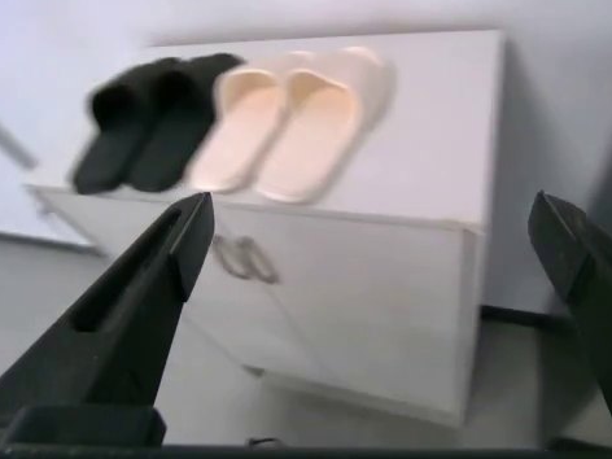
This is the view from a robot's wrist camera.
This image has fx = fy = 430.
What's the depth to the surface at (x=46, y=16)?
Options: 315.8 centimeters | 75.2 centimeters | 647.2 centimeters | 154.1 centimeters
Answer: 75.2 centimeters
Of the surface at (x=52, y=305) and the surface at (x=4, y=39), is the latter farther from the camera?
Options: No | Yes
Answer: No
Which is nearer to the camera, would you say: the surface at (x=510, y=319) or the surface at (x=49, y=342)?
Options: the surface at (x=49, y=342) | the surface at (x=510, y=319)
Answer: the surface at (x=49, y=342)
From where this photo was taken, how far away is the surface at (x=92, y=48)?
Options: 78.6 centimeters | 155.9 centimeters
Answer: 78.6 centimeters
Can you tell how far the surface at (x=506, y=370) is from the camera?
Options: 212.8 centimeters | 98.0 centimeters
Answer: 98.0 centimeters
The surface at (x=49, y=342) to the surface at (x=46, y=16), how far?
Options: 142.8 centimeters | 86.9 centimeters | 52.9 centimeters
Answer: 86.9 centimeters
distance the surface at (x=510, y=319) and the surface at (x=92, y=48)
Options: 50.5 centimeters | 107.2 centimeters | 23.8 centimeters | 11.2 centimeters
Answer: 107.2 centimeters
